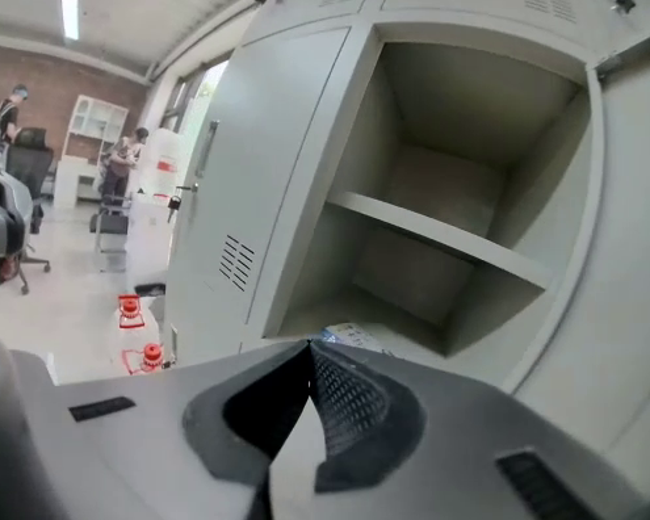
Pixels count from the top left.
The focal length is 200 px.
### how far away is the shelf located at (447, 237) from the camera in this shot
Close to 18.6 cm.

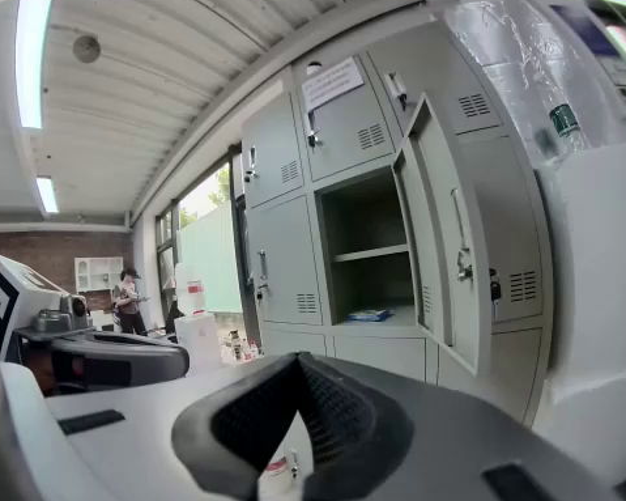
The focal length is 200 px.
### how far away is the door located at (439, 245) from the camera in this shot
Close to 32.0 cm.

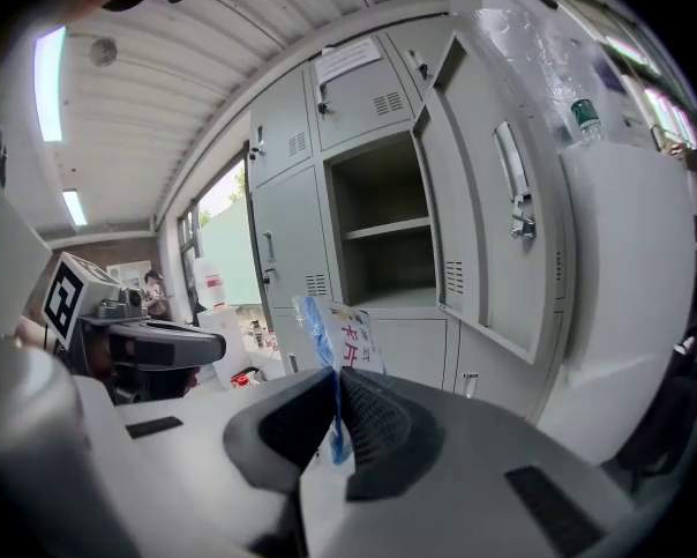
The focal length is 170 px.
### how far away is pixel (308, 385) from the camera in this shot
Close to 8.3 cm.

